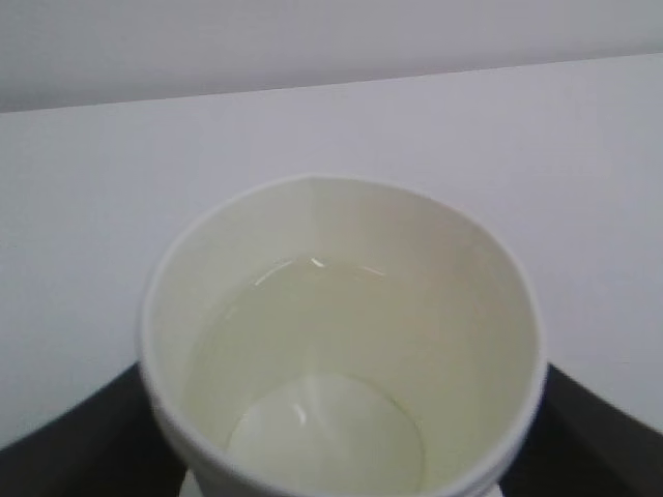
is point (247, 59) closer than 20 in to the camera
Yes.
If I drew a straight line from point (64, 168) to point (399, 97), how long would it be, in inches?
About 8.7 in.
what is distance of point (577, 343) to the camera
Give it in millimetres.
About 192 mm.
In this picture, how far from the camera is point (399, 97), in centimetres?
About 36.5 cm.
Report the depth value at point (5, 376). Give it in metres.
About 0.162 m.
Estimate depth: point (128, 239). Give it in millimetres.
About 220 mm.
